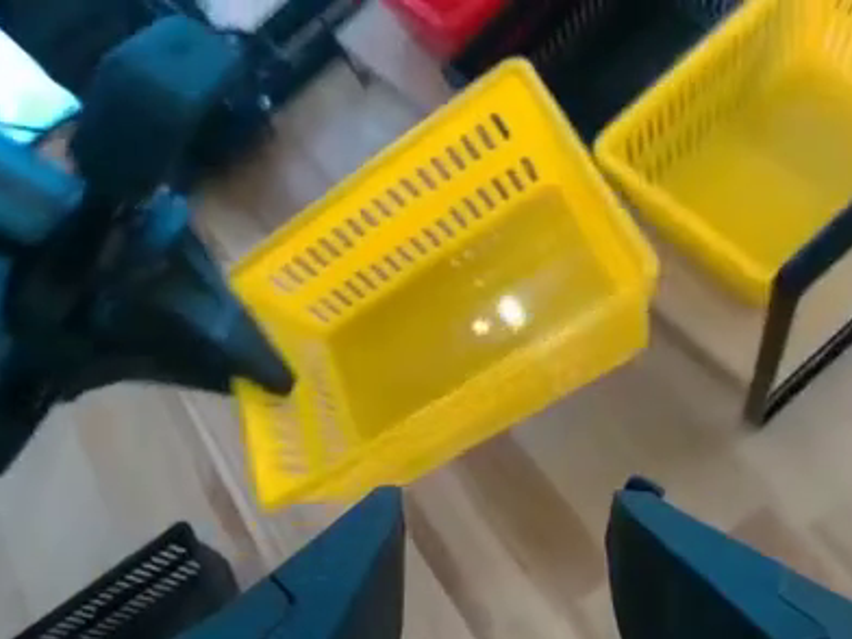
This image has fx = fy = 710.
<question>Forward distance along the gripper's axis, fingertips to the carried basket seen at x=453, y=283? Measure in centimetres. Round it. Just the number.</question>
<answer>22</answer>
